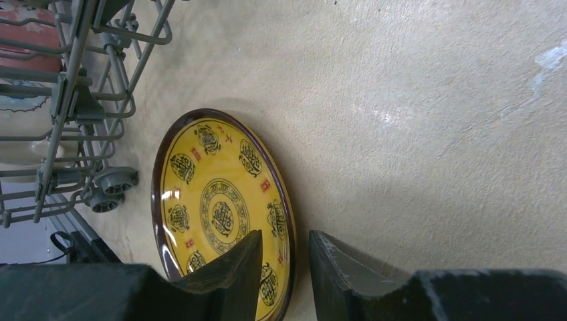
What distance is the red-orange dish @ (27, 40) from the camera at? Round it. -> Approximately 29 cm
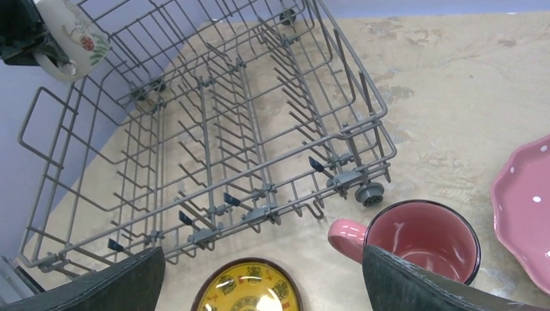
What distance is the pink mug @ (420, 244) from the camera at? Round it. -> Approximately 32 cm
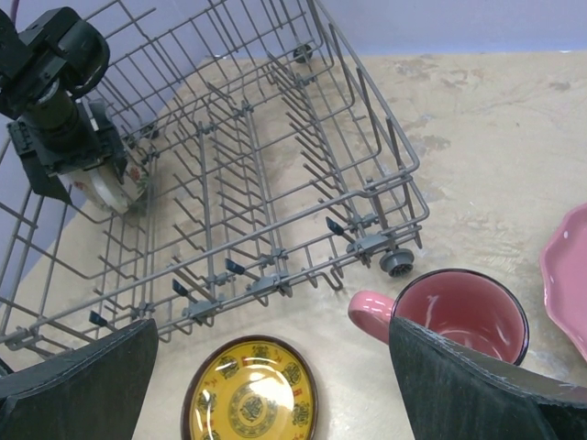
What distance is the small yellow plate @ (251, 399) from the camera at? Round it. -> Approximately 41 cm
